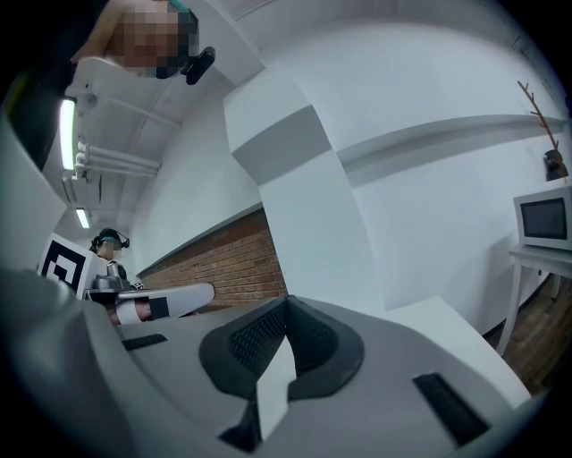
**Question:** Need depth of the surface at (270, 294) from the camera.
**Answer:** about 84.6 cm

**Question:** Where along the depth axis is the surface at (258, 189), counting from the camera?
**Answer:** about 65.7 cm

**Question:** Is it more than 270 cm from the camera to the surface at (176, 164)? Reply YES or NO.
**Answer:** NO

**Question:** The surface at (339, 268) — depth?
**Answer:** about 49.9 cm

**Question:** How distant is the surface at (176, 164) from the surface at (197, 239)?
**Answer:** about 95.6 cm

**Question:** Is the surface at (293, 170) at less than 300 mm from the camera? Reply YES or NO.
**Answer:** NO

